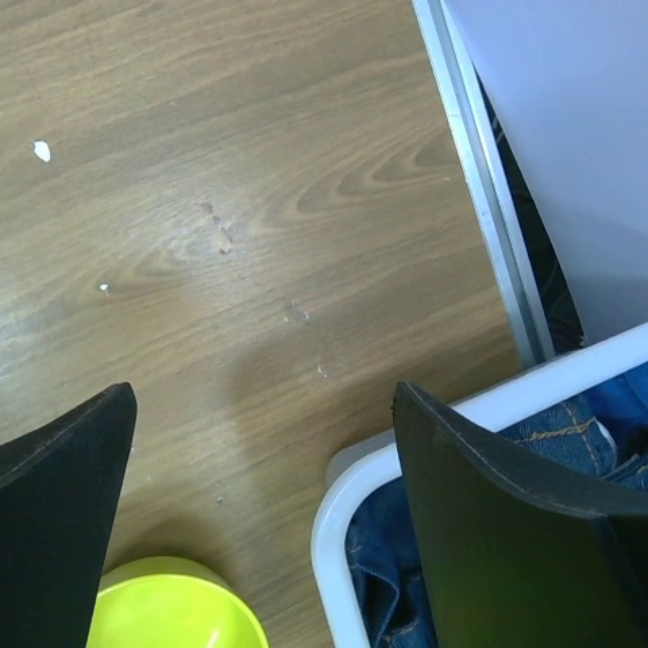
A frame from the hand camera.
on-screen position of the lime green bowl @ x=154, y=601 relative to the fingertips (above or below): Below.
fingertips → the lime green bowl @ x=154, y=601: 8 inches.
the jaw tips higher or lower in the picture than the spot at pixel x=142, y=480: Higher.
